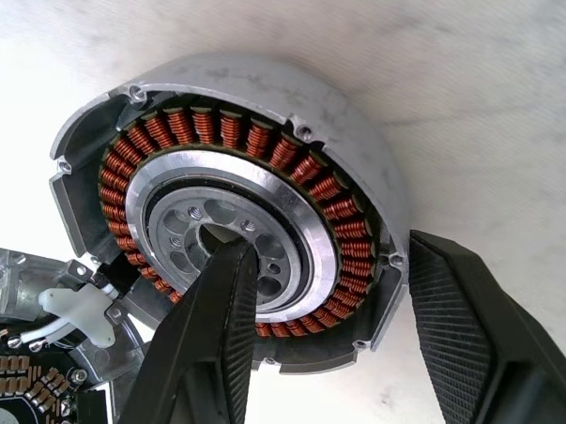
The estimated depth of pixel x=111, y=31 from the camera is 3.4 inches.
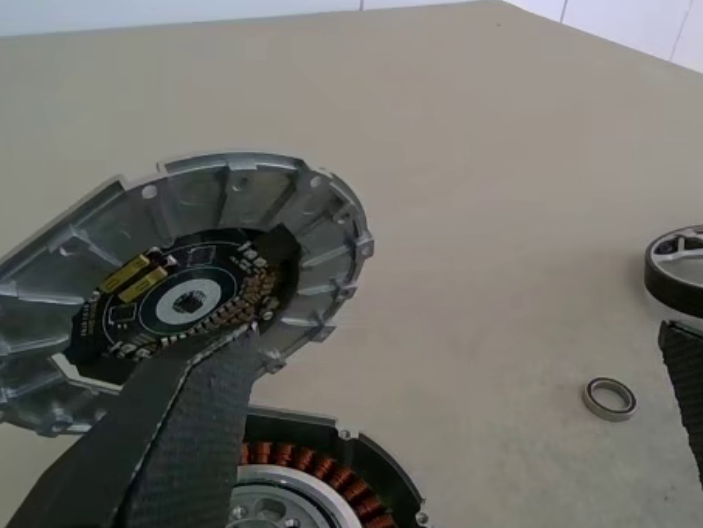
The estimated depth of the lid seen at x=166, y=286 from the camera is 5.3 inches.
